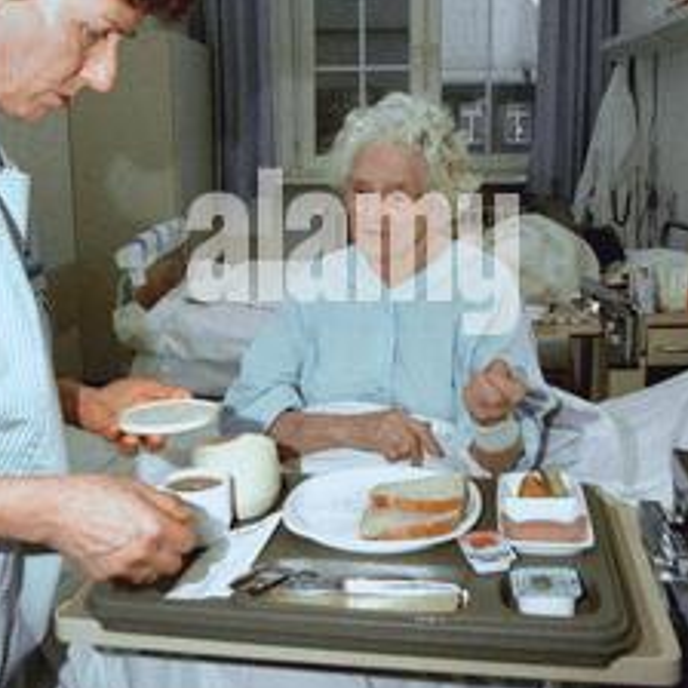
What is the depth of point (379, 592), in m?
0.837
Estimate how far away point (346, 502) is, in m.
1.046
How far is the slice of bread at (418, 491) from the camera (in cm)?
101.0
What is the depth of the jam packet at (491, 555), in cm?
91.5
